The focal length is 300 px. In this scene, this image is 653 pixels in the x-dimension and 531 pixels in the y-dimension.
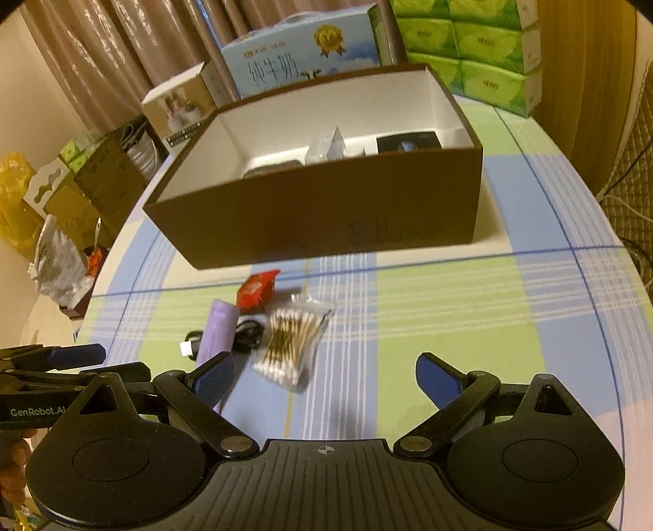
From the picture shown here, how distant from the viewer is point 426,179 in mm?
234

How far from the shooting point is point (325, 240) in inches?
12.33

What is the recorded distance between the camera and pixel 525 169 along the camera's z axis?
12.97 inches

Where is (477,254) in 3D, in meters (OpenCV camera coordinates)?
(0.155, -0.029, 0.285)

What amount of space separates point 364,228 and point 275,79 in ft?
1.233

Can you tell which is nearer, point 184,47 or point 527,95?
point 527,95

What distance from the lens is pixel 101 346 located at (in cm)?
21.8

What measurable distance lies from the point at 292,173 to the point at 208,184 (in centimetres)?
23.0

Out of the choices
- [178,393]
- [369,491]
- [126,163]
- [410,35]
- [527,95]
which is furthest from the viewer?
[126,163]

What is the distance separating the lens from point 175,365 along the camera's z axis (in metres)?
0.309

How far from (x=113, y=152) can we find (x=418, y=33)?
1.297 m

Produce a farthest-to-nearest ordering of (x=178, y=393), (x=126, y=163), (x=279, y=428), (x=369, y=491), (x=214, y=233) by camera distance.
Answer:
(x=126, y=163)
(x=214, y=233)
(x=279, y=428)
(x=178, y=393)
(x=369, y=491)

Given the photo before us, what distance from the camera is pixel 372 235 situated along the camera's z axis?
29.9cm

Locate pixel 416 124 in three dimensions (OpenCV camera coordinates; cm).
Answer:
(14.3, -24.8, 41.9)

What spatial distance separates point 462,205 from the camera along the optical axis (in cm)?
25.1

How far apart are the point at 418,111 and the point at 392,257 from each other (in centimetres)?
26.1

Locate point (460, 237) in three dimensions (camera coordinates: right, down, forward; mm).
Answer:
(136, -46, 287)

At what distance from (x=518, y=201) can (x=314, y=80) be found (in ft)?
1.074

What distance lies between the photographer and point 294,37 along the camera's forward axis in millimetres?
378

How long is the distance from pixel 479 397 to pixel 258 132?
1.650ft

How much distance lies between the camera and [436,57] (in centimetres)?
43.7

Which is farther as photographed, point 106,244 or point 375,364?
point 106,244

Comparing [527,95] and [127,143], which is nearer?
[527,95]
